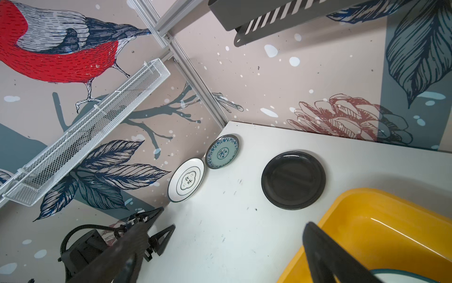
Operator: What's the distance between the gripper's fingertips and the yellow plastic bin seen at column 391, row 234, in cm?
Robot: 33.1 cm
Operator: What's the depth to the small black plate seen at column 294, row 179, in cm?
Robot: 40.1 cm
Operator: Gripper needs to go left or right to reach the small black plate seen at column 294, row 179?
Robot: Right
